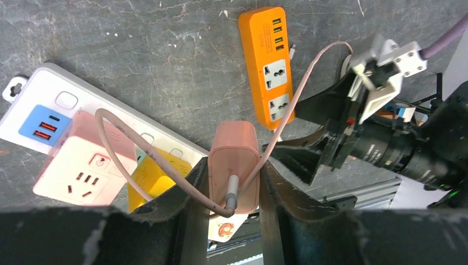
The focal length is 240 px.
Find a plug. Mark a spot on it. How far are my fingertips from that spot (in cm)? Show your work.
Where the fingertips would meet: at (234, 163), depth ≈ 14.9 cm
Plug: at (234, 155), depth ≈ 12.4 cm
Ahead = object depth - fingertip depth = 12.4 - 14.9 = -2.5 cm
Right of the fingertips ≈ 0.0 cm
Down from the fingertips ≈ -0.7 cm
Total distance = √(ahead² + right² + down²) = √((-2.5)² + 0.0² + (-0.7)²) = 2.6 cm
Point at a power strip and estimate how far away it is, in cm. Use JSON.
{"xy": [262, 22], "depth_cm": 27.3}
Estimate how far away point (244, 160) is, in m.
0.124
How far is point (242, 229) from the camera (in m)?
0.462
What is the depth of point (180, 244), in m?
0.066
